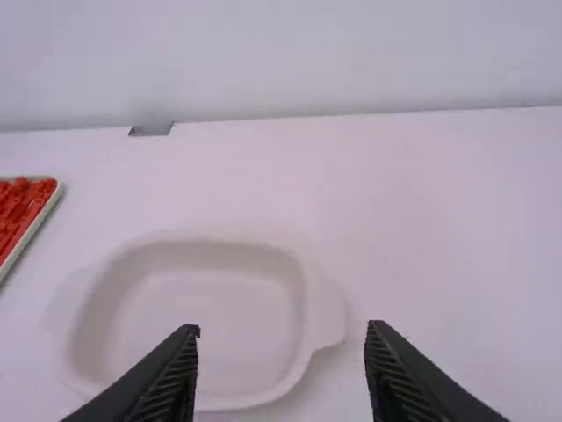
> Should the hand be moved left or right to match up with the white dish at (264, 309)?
left
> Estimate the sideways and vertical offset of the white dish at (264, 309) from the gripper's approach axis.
left 17 mm; down 135 mm
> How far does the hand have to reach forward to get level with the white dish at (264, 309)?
167 mm
